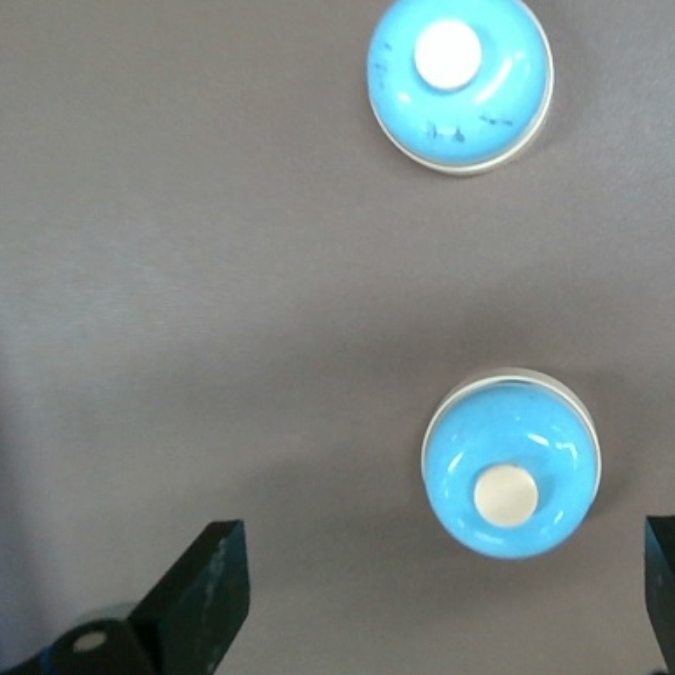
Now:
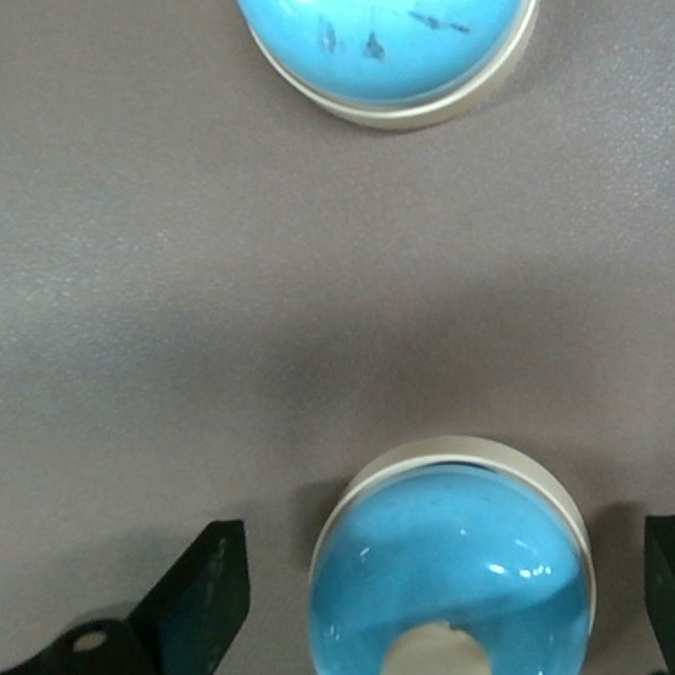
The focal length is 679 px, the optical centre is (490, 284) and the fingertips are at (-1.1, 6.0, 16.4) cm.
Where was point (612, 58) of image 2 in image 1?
[601, 125]
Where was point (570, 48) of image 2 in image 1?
[574, 119]
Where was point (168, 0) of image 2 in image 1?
[320, 100]
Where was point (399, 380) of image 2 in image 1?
[471, 333]
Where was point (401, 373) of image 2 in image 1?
[472, 328]
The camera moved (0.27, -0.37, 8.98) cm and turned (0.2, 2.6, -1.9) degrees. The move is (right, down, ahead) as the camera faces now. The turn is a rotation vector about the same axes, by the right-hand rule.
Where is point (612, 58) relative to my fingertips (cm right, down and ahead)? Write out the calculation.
Same point in image 1: (601, 125)
Lens distortion: small
Without the rotation = (601, 125) rotated by (-0.2, -2.6, 1.9) degrees = (575, 132)
Shift in y = 132 - 58 = 74 px
Pixels from centre = 132 - 284 = -152 px
Depth = (focal length * move down - pixels from centre * move ahead) / shift = (679 * (-0.37) - (-152) * 8.98) / 74 = (-251.23 - (-1364.96)) / 74 = 1113.73 / 74 = 15.1 cm
Right of the camera = (x - centre x) * depth / focal length = (612 - 490) * 15.1 / 679 = 2.7 cm
Down from the camera = (y - centre y) * depth / focal length = (58 - 284) * 15.1 / 679 = -5.0 cm
From the fingertips = (right, down, depth) - fingertips = (2.7, -5.0, 15.1) - (-1.1, 6.0, 16.4) = (3.8, -11.0, -1.3) cm
Would the fingertips close on that exact spot? no
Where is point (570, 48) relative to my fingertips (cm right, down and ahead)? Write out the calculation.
Same point in image 1: (574, 119)
Lens distortion: small
Without the rotation = (574, 119) rotated by (-0.2, -2.6, 1.9) degrees = (548, 125)
Shift in y = 125 - 48 = 77 px
Pixels from centre = 125 - 284 = -159 px
Depth = (focal length * move down - pixels from centre * move ahead) / shift = (679 * (-0.37) - (-159) * 8.98) / 77 = (-251.23 - (-1427.82)) / 77 = 1176.59 / 77 = 15.3 cm
Right of the camera = (x - centre x) * depth / focal length = (570 - 490) * 15.3 / 679 = 1.8 cm
Down from the camera = (y - centre y) * depth / focal length = (48 - 284) * 15.3 / 679 = -5.3 cm
From the fingertips = (right, down, depth) - fingertips = (1.8, -5.3, 15.3) - (-1.1, 6.0, 16.4) = (2.9, -11.3, -1.1) cm
Would the fingertips close on that exact spot? no
